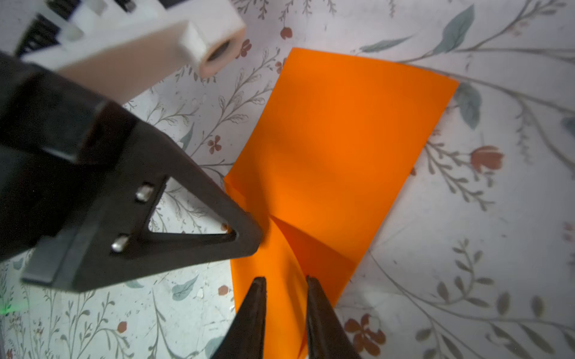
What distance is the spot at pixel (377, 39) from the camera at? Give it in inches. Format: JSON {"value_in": 4.8}
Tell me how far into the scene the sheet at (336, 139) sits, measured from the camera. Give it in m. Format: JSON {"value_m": 0.119}
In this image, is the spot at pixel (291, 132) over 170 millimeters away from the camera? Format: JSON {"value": false}
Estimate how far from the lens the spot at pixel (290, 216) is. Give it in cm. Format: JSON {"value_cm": 12.0}
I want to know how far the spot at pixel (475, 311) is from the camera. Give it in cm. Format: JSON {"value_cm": 8.2}
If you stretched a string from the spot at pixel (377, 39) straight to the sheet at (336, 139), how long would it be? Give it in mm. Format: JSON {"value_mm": 64}
